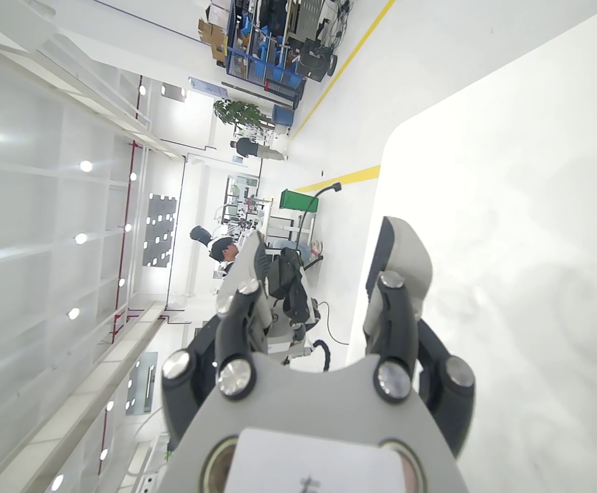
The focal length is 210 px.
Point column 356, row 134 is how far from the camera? around 2.03 m
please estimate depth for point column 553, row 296 around 0.18 m
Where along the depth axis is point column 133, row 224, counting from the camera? around 6.05 m
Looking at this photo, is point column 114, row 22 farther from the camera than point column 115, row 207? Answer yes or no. no
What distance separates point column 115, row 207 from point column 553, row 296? around 7.69 m
